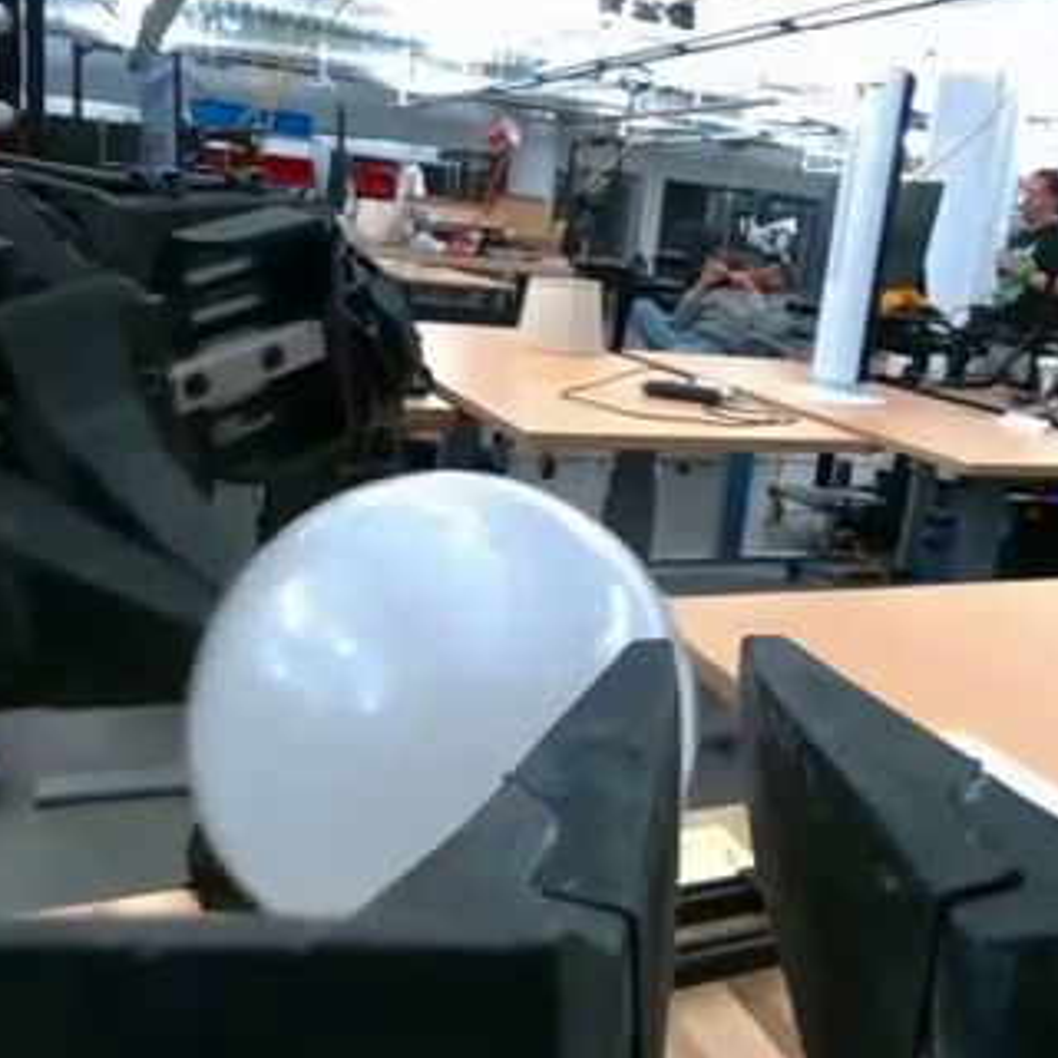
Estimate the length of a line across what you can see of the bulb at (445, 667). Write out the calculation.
Actual size ≈ 5.0 cm
Opposite edges: (189, 760), (656, 591)
Apparent size = √((656 - 189)² + (760 - 591)²) = 497 px
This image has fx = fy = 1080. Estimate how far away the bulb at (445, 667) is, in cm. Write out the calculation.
Depth = focal length × actual size / apparent size = 1080 × 5.0 / 497 = 10.9 cm
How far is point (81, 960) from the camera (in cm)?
3.4
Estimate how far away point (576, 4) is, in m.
4.88
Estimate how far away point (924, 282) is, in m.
3.83
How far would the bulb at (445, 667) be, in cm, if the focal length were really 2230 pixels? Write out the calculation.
Depth = focal length × actual size / apparent size = 2230 × 5.0 / 497 = 22.4 cm
